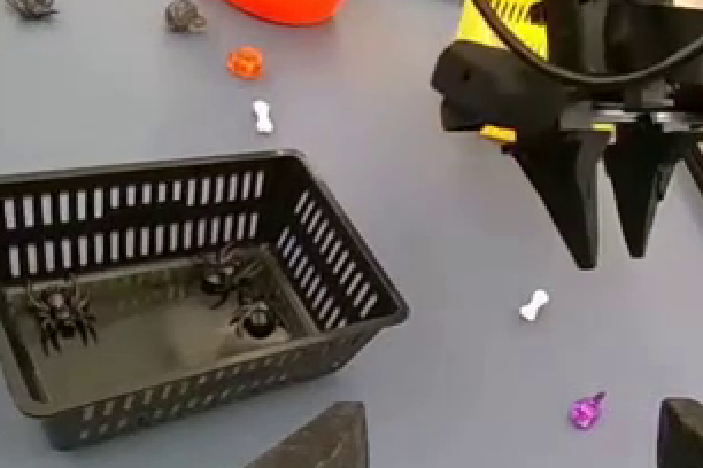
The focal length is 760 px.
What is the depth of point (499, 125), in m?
0.361
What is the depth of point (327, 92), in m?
0.509
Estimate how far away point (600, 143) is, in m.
0.373
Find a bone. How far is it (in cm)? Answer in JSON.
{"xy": [531, 308], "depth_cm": 43.5}
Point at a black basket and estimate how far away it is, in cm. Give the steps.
Position in the image: (171, 283)
Edges: (149, 164), (219, 404)
Size in the image = √((219 − 149)² + (404 − 164)²) = 250 px
Actual size ≈ 10.8 cm
Distance from the camera = focal length × actual size / size in the image = 760 × 10.8 / 250 = 32.8 cm
